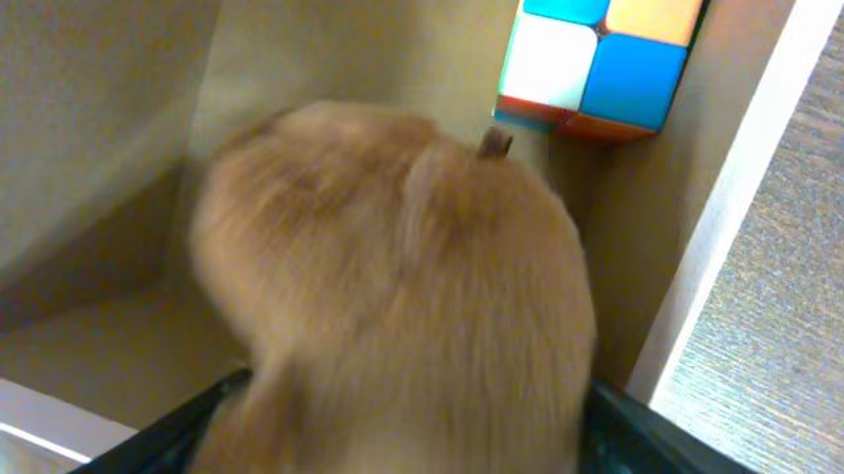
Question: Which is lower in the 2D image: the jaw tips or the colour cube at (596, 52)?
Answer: the jaw tips

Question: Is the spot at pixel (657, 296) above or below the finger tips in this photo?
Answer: above

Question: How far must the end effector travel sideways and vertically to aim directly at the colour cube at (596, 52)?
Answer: 53 mm to the right / 68 mm up

